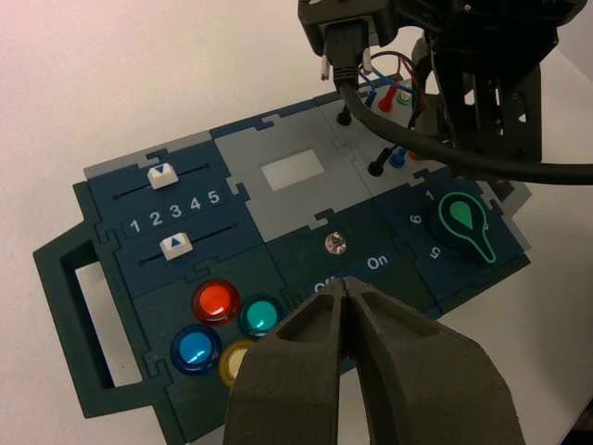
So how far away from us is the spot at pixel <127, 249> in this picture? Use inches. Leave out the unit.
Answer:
11.3
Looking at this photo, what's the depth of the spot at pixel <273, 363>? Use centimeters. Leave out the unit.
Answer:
7.8
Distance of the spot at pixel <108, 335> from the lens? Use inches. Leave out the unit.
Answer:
13.3
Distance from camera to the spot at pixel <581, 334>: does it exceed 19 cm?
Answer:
yes
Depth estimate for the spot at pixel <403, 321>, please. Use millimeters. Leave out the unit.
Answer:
95
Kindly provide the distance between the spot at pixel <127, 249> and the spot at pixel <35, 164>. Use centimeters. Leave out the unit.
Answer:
18.4
